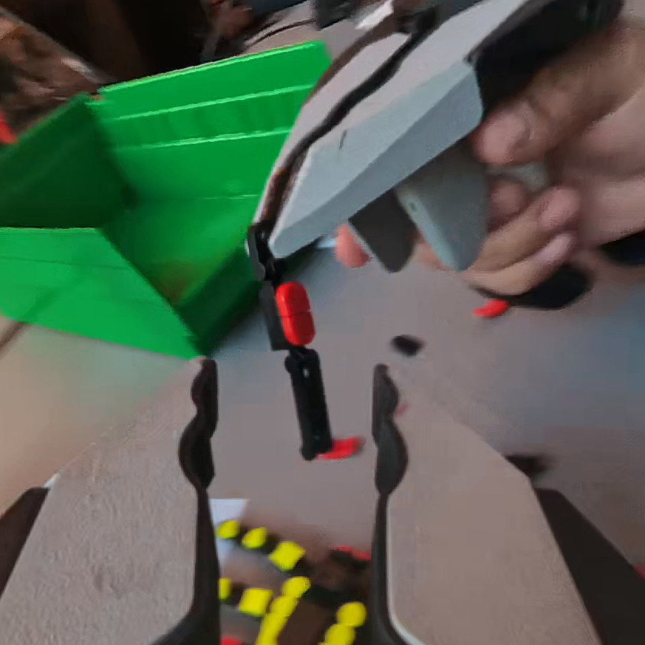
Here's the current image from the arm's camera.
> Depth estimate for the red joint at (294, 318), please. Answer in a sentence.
The red joint at (294, 318) sits about 146 mm away.
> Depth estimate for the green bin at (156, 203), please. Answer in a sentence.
The green bin at (156, 203) sits about 597 mm away.
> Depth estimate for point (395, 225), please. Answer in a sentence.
Point (395, 225) sits about 209 mm away.
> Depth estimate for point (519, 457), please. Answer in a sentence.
Point (519, 457) sits about 230 mm away.
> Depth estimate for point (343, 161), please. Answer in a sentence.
Point (343, 161) sits about 154 mm away.
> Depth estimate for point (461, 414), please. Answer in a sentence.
Point (461, 414) sits about 266 mm away.
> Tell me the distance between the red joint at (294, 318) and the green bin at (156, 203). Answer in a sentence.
My estimate is 488 mm.
